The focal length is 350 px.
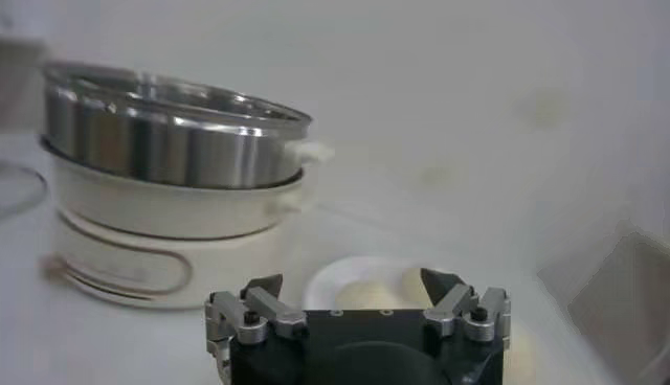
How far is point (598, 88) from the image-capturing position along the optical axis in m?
0.59

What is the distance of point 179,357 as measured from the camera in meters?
0.32

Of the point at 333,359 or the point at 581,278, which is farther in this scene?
the point at 581,278

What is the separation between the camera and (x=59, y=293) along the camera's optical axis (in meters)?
0.30

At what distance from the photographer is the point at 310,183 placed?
74.7cm

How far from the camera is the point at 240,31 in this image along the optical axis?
28.72 inches

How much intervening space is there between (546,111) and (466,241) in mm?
279

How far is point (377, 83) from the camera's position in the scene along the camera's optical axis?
0.68 metres

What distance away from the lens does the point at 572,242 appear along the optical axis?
0.64 metres

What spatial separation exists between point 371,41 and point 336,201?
326 millimetres

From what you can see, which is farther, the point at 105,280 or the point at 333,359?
the point at 105,280

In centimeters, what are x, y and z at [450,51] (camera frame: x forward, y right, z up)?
(63.7, 21.0, 27.3)

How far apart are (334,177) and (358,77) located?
0.21m

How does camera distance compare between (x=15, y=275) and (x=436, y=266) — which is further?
(x=436, y=266)

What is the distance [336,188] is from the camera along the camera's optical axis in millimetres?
731

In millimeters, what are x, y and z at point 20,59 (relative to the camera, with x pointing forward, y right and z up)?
(649, -601, 265)

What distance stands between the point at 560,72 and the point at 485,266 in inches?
14.92
